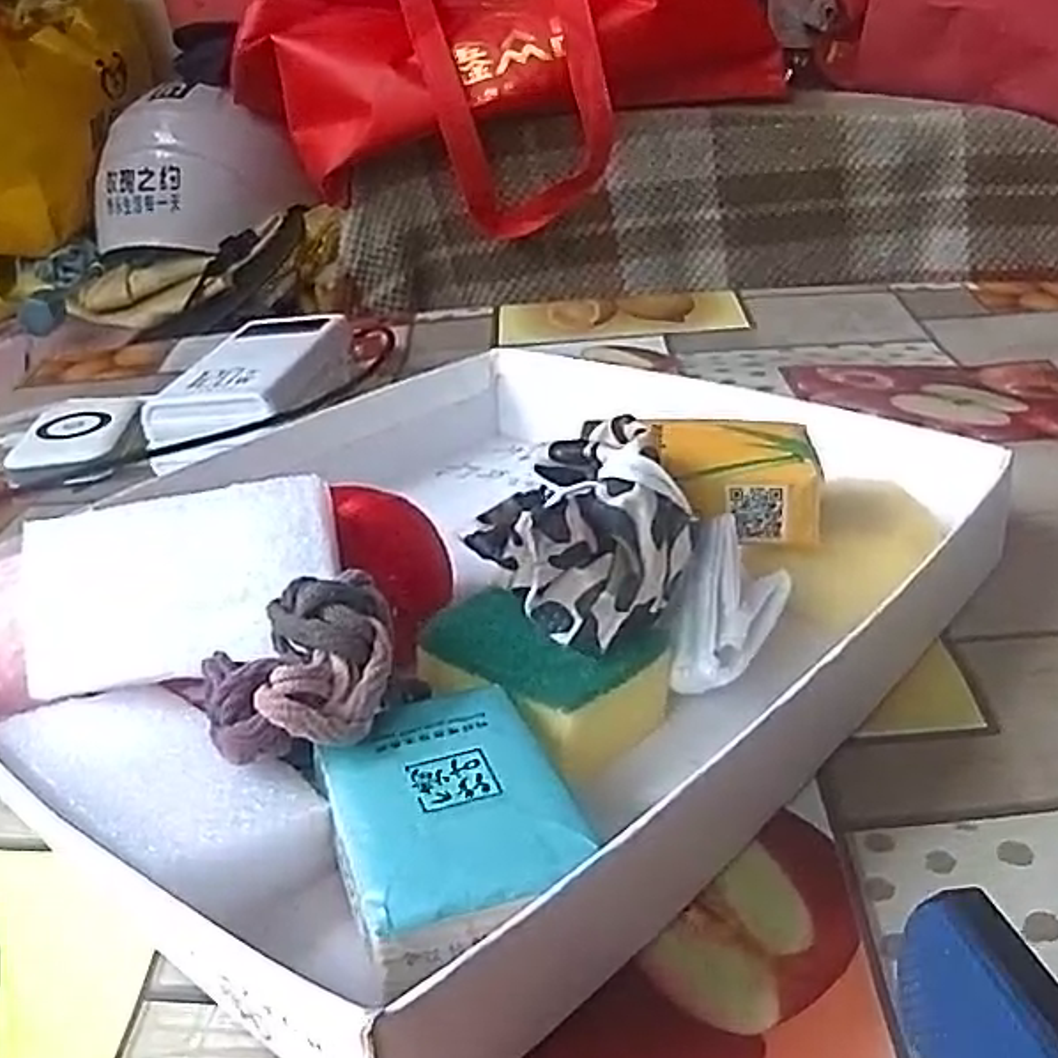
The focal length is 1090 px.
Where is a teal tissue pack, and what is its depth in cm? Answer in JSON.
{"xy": [448, 834], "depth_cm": 21.4}
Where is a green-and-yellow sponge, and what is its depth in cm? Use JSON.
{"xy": [570, 674], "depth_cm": 26.1}
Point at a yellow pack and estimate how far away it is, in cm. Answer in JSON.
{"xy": [752, 492], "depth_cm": 29.5}
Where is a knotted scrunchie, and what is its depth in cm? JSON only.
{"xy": [312, 674], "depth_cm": 23.7}
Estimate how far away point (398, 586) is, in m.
0.303
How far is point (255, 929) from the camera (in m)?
0.233
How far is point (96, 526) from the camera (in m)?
0.286
